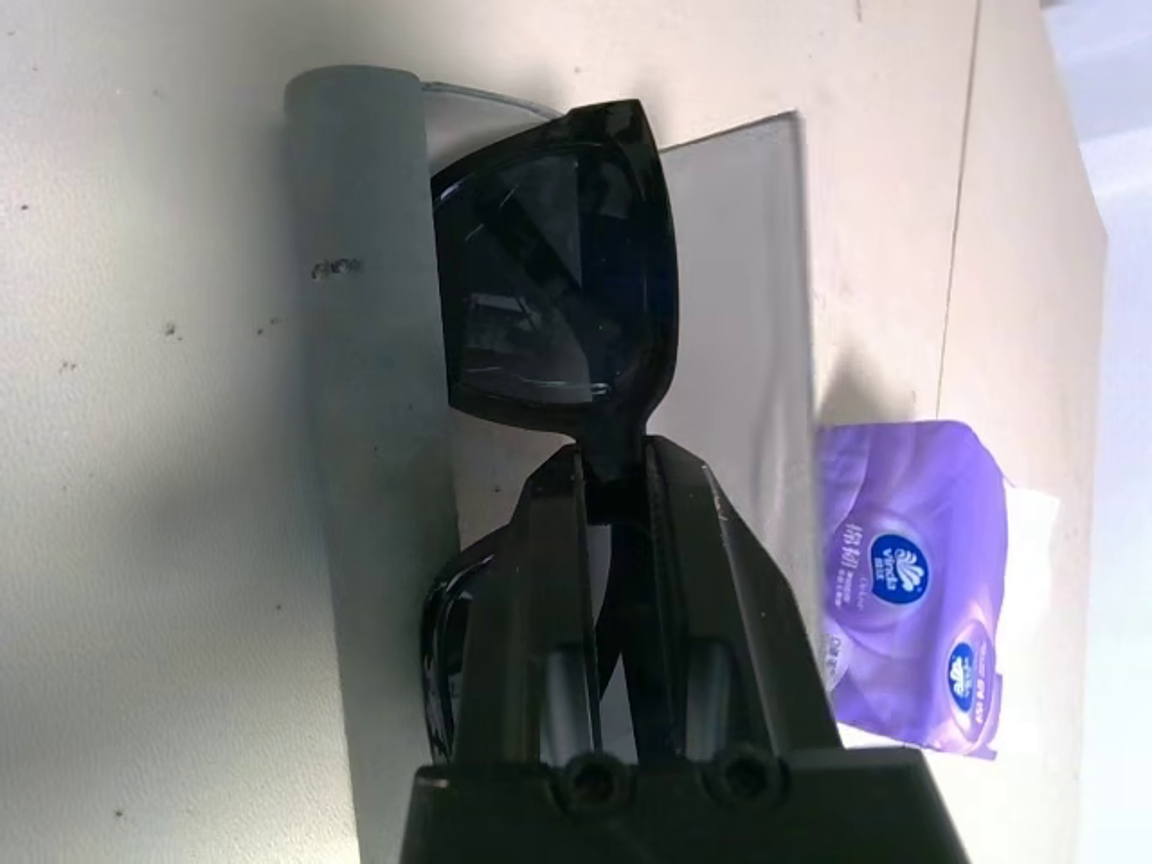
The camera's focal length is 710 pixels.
The black sunglasses measures 0.04 m across.
The black sunglasses has a depth from the camera of 0.13 m.
